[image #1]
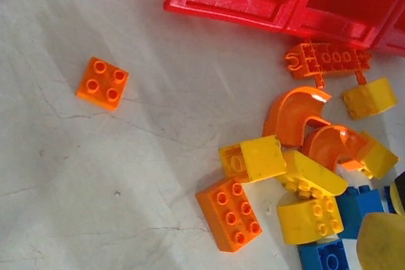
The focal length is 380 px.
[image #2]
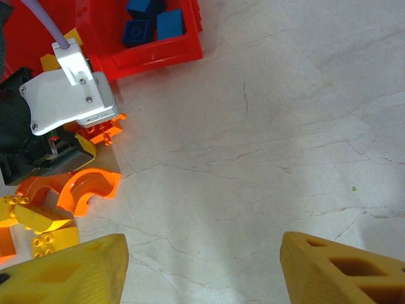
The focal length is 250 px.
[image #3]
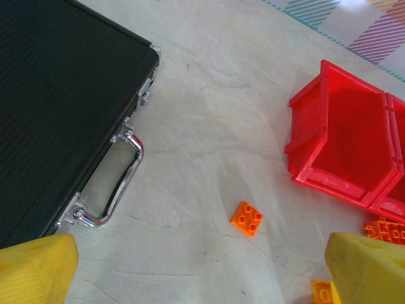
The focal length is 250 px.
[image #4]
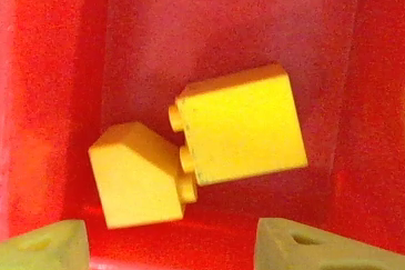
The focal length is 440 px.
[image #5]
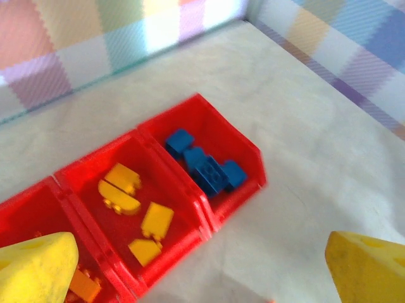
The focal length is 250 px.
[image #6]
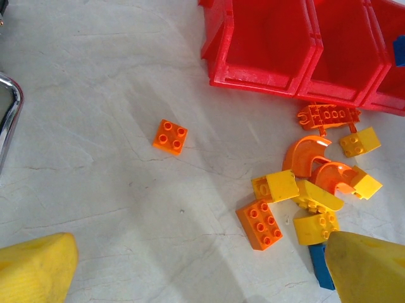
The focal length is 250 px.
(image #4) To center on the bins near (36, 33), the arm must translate left.
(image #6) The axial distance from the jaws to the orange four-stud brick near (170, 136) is 7 inches.
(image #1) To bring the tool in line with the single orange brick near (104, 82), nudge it left.
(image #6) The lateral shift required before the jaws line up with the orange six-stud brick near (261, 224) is 3 inches to the right.
